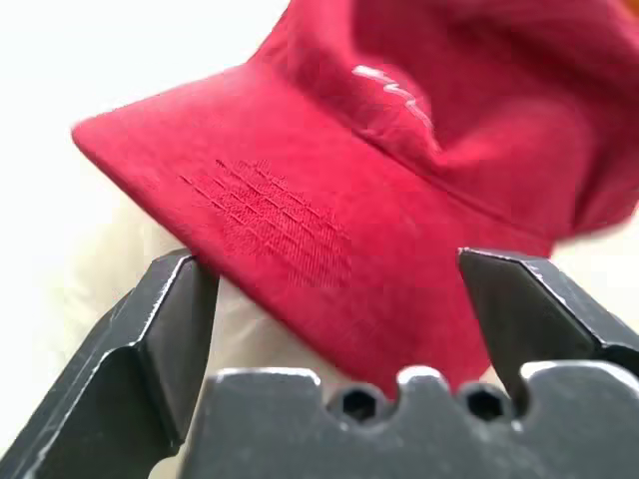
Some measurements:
Of point (590, 163) and the cap at (329, 199), nearest the camera position is the cap at (329, 199).
